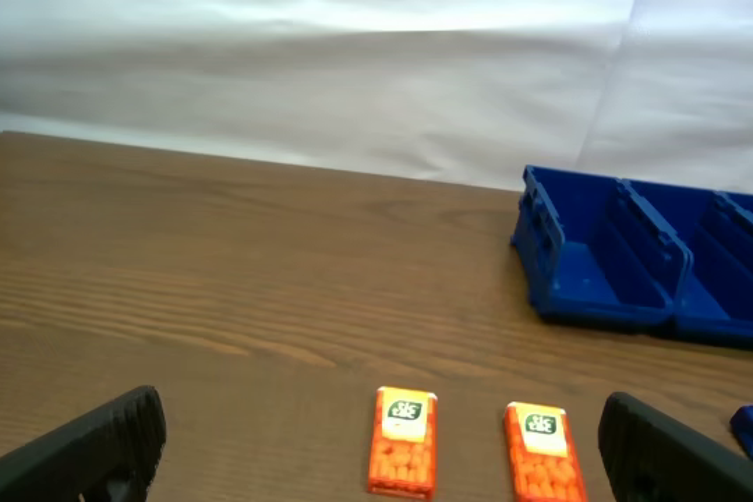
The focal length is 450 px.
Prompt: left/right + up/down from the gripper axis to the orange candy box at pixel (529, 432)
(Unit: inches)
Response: 3.4 inches to the right, 5.7 inches down

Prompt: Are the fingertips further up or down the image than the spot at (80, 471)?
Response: up

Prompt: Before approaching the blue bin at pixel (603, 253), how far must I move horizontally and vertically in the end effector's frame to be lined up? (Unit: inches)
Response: 8.3 inches to the right, 5.1 inches down

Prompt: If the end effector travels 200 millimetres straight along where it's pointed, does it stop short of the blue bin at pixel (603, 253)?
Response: yes

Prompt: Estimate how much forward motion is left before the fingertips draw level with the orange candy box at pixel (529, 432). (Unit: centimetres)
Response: 13.0 centimetres

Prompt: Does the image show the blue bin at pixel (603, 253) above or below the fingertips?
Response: above

